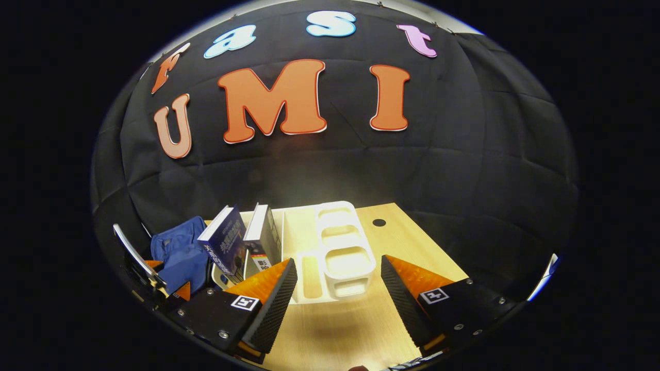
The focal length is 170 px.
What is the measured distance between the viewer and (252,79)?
0.39 metres

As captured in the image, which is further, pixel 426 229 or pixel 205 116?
pixel 426 229

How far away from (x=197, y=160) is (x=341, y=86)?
2.108 ft

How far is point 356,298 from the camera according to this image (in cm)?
32.8

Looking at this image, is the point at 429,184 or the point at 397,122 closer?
the point at 397,122

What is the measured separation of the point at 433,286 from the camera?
0.244 ft

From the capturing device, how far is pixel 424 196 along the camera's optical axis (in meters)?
0.76

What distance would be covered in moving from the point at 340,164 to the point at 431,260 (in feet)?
1.71

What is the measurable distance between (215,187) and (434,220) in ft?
3.69

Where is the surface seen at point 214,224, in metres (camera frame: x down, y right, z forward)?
(0.083, -0.244, 0.282)

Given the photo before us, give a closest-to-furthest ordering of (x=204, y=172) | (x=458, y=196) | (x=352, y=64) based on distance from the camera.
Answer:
1. (x=352, y=64)
2. (x=204, y=172)
3. (x=458, y=196)

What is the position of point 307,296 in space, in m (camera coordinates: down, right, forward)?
(0.313, -0.059, 0.343)

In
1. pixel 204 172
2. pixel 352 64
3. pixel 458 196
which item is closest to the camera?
pixel 352 64

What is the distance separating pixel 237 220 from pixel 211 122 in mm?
423

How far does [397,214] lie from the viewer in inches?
27.78

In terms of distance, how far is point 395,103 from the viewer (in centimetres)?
51.5

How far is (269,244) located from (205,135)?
1.706ft

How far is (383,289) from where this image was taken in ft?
1.13

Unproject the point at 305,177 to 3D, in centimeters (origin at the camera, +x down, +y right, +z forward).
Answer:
(-5.3, -9.6, 63.4)

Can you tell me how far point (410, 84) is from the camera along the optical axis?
47.4 cm

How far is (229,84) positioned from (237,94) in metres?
0.06

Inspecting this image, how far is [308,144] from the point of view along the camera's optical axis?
562mm

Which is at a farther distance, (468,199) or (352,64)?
(468,199)
